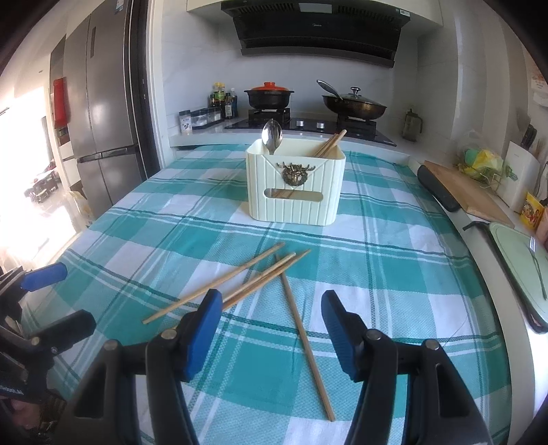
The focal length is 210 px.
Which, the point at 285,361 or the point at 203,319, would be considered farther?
the point at 285,361

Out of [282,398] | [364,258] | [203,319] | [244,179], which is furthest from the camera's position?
[244,179]

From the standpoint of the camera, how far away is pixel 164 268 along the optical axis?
0.288 m

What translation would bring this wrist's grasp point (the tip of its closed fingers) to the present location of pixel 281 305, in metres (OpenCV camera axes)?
(0.012, 0.047, 0.115)

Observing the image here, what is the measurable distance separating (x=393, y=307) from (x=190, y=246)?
1.034 ft

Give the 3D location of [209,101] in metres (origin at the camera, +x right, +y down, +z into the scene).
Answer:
(-0.367, -0.818, 1.038)

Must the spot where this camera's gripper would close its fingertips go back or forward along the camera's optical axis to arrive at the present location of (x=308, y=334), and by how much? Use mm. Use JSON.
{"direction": "forward", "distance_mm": 84}

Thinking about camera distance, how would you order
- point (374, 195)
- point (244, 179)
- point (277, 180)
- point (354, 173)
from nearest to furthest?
point (277, 180) < point (374, 195) < point (244, 179) < point (354, 173)

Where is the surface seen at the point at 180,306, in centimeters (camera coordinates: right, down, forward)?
(-11.4, 8.8, 23.9)

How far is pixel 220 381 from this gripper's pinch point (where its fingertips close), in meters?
0.124

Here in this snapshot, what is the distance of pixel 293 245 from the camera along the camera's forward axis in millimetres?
326

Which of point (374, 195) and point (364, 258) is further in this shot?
point (374, 195)

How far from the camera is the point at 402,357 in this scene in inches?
2.37

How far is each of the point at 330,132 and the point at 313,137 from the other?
0.128 meters

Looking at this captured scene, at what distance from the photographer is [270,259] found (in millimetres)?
304

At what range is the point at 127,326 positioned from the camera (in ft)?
0.670

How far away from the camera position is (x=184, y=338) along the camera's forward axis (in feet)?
0.241

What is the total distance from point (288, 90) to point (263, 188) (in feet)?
2.669

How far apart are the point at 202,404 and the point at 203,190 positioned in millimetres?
438

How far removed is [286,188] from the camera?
1.088 ft

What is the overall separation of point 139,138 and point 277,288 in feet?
3.125

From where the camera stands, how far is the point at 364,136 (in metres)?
0.774

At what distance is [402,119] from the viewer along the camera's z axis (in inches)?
37.71

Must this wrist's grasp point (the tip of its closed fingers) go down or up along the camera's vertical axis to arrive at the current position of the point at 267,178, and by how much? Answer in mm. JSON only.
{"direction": "up", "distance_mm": 129}

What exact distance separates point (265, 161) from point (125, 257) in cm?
28.7

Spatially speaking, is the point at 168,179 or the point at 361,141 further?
the point at 361,141

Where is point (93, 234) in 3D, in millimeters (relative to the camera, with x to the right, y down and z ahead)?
(-404, -6, 354)
